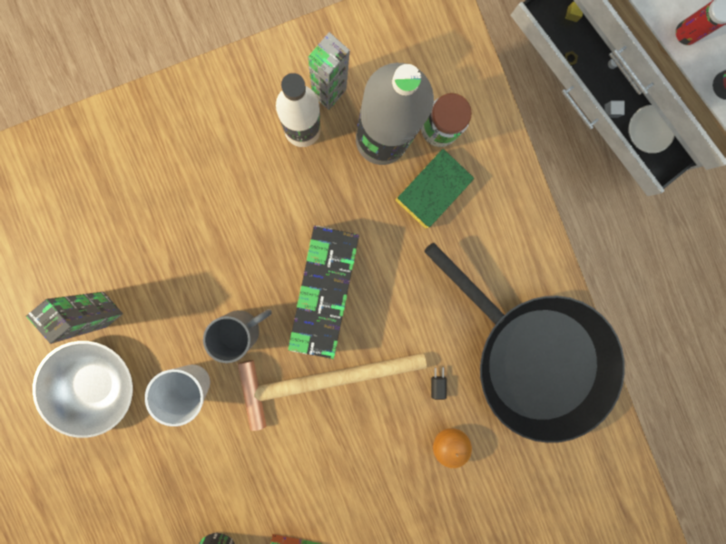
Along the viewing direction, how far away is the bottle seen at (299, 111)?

75.8 cm.

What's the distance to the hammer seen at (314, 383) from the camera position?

91.4 cm.

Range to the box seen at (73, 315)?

76.3 cm.

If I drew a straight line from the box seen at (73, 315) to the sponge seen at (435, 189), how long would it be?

56.2 cm.

